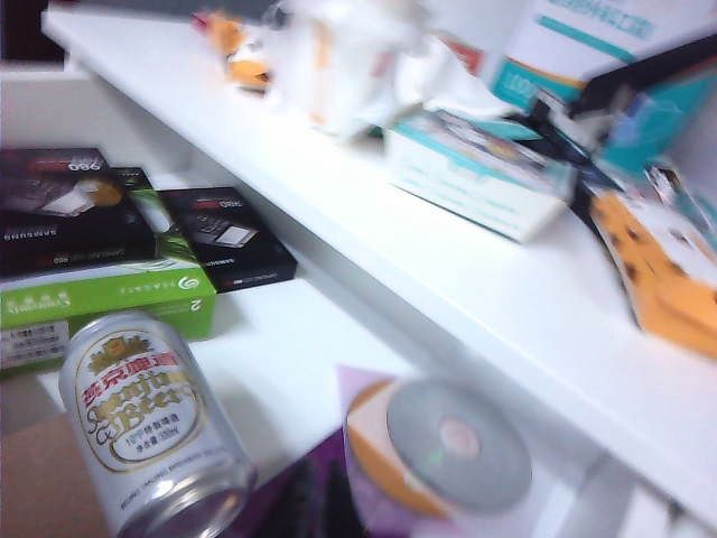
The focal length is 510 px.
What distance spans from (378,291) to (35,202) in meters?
0.280

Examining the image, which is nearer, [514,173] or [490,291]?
[490,291]

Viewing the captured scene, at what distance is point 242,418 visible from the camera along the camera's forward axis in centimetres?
34.9

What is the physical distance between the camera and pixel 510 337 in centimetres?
25.7

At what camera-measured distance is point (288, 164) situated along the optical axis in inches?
13.37

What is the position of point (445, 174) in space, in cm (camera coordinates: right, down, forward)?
(5.3, -6.2, 33.7)

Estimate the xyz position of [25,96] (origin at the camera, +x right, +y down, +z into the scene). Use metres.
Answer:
(-0.278, -0.140, 0.418)

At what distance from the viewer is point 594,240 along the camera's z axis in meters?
0.402

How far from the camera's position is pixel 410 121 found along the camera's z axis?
35.6 centimetres

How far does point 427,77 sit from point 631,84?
0.193 meters

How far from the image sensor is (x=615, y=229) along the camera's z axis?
347mm

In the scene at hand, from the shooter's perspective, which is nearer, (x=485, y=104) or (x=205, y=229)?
(x=205, y=229)

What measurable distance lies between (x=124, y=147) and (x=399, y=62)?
30.1 cm

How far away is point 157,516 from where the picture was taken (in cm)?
20.6

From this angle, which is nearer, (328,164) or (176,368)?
(176,368)

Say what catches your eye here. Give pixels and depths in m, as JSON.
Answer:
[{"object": "green box", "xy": [106, 297], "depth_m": 0.337}]

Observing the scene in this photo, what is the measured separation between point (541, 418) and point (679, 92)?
40.5cm

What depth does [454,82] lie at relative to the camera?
1.922 feet
